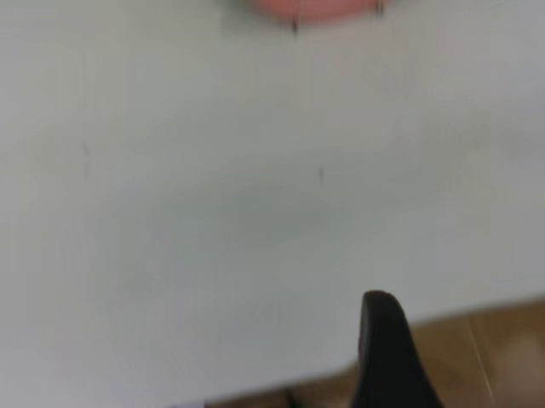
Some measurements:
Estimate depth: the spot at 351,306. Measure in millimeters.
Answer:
It's 414 millimeters away.
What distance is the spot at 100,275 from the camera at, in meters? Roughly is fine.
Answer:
Approximately 0.43 meters.
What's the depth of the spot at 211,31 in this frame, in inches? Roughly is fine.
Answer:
Roughly 20 inches from the viewpoint.
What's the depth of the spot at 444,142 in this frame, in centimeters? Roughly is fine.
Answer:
Close to 46 centimeters.
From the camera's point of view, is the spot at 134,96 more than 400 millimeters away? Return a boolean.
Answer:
true
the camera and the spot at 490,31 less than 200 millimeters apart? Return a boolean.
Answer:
false
